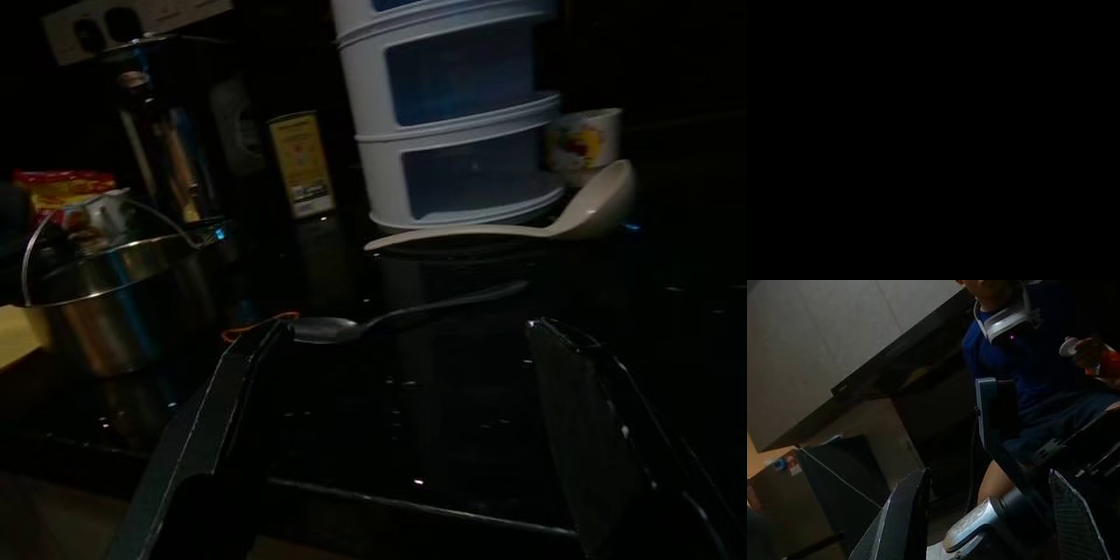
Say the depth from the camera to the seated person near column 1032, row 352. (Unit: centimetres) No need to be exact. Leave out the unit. 106
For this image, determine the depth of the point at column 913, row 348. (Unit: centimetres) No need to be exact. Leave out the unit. 130
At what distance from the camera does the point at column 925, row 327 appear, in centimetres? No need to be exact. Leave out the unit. 123
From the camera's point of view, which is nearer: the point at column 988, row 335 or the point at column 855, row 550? point at column 855, row 550
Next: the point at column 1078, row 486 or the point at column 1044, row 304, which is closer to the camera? point at column 1078, row 486
